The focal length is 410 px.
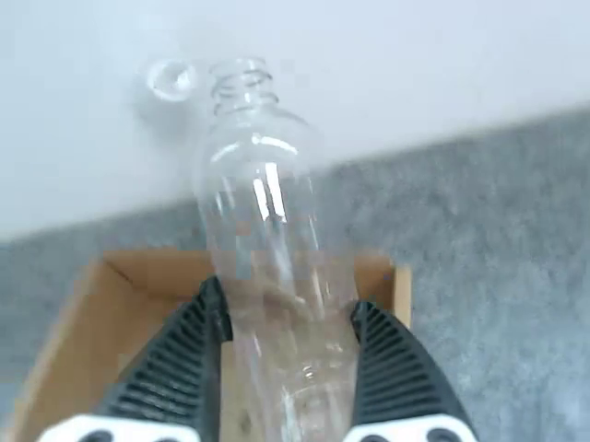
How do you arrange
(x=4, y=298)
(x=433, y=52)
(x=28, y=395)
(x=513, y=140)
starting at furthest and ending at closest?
(x=4, y=298)
(x=513, y=140)
(x=433, y=52)
(x=28, y=395)

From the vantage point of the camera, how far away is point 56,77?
8.17 inches

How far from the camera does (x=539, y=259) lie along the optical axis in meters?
0.203

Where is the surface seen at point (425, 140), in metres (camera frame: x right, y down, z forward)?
(0.074, -0.050, 0.256)

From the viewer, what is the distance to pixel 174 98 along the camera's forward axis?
220 mm

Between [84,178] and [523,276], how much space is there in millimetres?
259

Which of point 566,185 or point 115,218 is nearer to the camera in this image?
point 566,185

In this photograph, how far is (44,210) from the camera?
11.41 inches

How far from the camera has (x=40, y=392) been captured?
0.592 ft

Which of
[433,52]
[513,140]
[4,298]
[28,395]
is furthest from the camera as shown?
[4,298]

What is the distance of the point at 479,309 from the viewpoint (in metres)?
0.196

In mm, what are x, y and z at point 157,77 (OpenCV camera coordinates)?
(-75, -72, 210)

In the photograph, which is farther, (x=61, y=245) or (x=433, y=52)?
(x=61, y=245)

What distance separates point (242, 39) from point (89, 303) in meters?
0.149

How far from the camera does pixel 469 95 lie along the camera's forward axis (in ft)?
0.757

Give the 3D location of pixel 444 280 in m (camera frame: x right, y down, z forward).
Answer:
(0.070, 0.030, 0.209)

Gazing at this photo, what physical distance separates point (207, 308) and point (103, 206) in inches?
8.38

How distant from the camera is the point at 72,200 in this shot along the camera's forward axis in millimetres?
283

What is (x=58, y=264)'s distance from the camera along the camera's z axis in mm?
293

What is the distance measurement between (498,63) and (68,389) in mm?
264

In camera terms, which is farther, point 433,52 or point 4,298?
point 4,298
